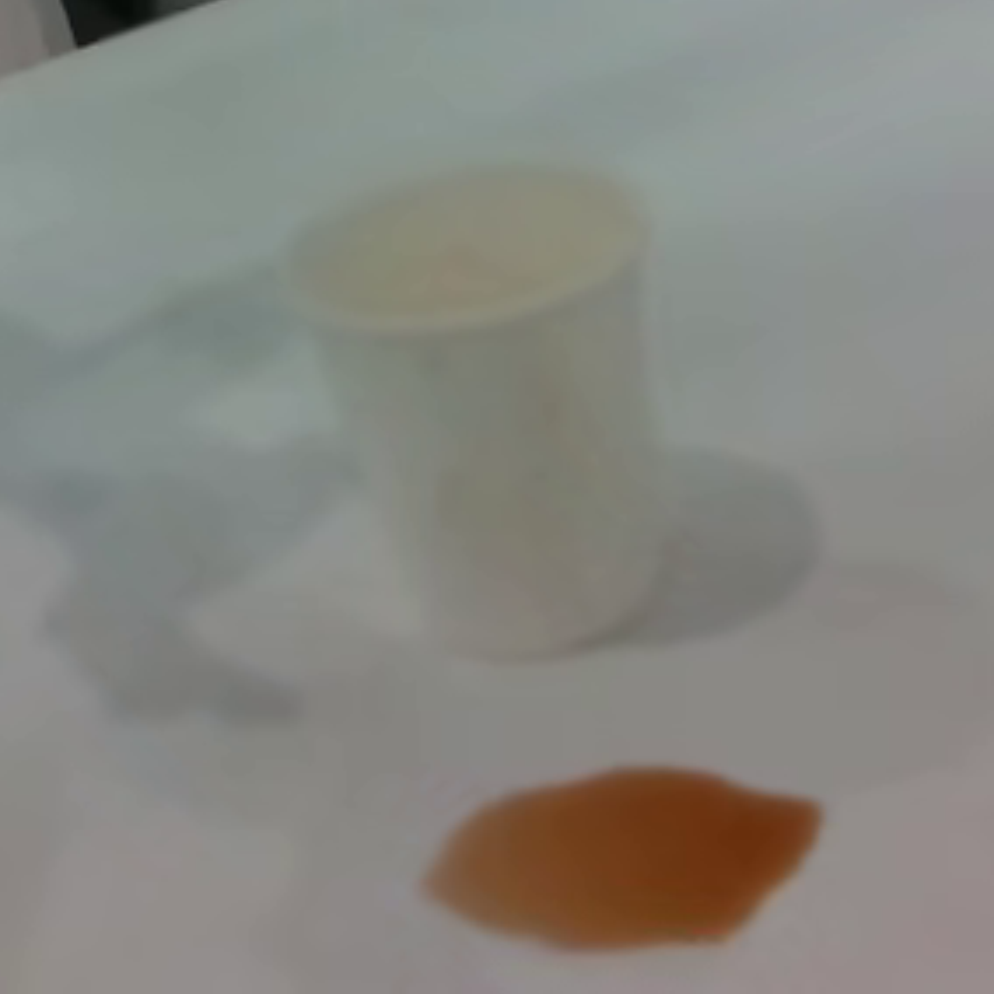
(1) Hey, how wide's the cup seen at <456, 397>, in centimetres?
Solution: Approx. 5.6 centimetres.
(2) Measure longest side of the cup seen at <456, 397>. (in centimetres)
Solution: Approx. 9.5 centimetres.
(3) how far away is the cup seen at <456, 397> from the camera in this shot
(in centimetres)
Solution: Approx. 38.4 centimetres.
